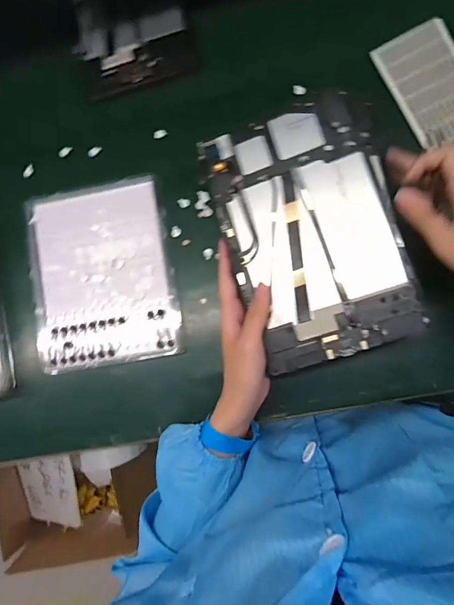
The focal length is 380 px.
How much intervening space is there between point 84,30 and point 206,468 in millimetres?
544

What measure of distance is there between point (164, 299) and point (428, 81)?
389 millimetres

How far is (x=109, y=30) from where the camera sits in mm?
489

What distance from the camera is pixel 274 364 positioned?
14.17 inches

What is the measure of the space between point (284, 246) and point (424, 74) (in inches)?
10.71

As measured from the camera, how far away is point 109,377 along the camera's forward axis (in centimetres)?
46.3

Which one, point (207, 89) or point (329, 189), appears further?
point (207, 89)

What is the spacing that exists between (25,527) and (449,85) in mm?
1171

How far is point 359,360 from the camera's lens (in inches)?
16.24

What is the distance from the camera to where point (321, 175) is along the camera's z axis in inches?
14.11

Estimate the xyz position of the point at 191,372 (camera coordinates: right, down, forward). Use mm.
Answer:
(-41, 83, 448)

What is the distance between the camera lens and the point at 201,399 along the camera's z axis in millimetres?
442

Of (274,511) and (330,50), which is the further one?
(330,50)

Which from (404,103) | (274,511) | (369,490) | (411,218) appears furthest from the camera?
(404,103)

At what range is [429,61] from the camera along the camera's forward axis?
0.426 m

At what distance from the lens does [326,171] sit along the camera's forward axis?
14.09 inches

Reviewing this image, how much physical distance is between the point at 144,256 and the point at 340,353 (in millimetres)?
245

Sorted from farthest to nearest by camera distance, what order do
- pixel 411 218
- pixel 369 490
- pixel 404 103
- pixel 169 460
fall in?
pixel 404 103, pixel 169 460, pixel 411 218, pixel 369 490

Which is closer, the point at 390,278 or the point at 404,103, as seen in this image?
the point at 390,278

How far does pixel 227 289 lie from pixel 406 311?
165 mm

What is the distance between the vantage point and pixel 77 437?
0.461 metres

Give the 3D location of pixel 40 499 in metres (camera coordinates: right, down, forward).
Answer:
(-0.439, 0.464, 0.894)

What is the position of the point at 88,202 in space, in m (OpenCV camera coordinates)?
(-0.168, -0.121, 0.460)
